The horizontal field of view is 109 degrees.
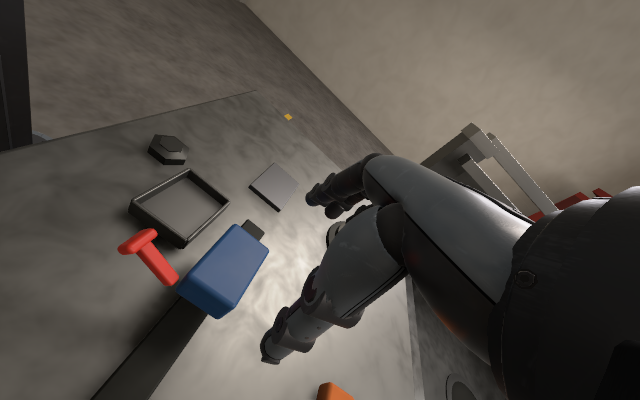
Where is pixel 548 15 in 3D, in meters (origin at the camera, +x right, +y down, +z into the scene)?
(3.521, -2.843, 3.578)

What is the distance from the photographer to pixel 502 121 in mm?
4418

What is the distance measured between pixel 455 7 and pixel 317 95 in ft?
8.59

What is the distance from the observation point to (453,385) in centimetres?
168.4

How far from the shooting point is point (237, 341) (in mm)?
294

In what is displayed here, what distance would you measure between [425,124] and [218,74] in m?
4.03

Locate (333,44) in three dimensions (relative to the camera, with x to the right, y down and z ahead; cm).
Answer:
(25.8, -297.7, 444.6)

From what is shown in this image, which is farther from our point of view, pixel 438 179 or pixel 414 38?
pixel 414 38

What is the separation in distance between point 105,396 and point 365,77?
522.0 centimetres

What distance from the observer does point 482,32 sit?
385.6 cm

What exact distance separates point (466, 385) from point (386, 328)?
199.1cm

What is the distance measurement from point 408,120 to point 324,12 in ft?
8.38

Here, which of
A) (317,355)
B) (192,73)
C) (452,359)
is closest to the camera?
(317,355)

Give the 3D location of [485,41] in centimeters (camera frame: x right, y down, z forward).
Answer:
(278.2, -266.4, 390.3)

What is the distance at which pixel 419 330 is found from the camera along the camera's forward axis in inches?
71.53

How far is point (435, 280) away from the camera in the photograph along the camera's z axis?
0.06 m

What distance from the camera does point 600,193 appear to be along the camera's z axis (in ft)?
13.13

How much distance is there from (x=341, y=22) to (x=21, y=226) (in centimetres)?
522.3

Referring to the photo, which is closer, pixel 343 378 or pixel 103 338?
pixel 103 338

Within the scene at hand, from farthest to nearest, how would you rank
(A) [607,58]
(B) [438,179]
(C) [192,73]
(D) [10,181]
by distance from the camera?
(A) [607,58] > (C) [192,73] > (D) [10,181] > (B) [438,179]

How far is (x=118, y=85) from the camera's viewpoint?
143.1 centimetres

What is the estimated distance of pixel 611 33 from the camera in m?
3.52

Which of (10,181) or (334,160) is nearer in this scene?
(10,181)
